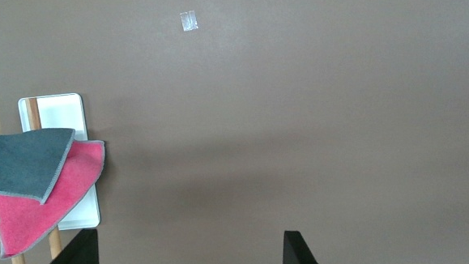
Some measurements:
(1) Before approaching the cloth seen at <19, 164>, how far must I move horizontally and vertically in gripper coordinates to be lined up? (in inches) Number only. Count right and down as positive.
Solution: -10, 1
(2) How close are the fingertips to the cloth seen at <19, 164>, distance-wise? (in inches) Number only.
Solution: 14
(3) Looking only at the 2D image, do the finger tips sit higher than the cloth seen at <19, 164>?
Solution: no
